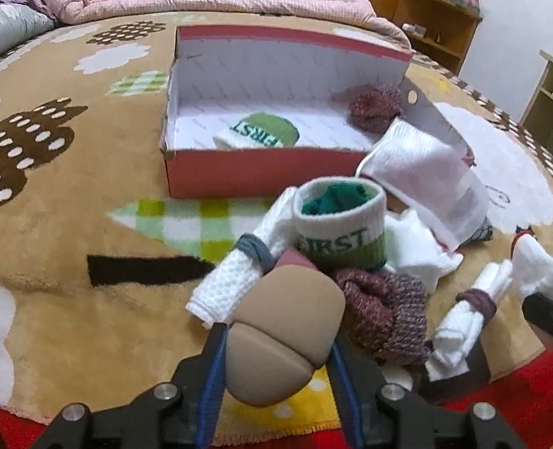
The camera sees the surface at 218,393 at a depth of 8.5 cm.
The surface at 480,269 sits 22.6 cm from the camera.
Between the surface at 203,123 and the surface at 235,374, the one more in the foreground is the surface at 235,374.
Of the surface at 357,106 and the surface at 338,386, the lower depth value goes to the surface at 338,386.
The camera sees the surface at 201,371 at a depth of 8.4 cm.
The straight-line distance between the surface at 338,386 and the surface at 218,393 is 3.8 cm.
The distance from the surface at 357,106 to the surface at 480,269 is 21.2 cm.
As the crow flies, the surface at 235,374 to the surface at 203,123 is 25.9 cm.
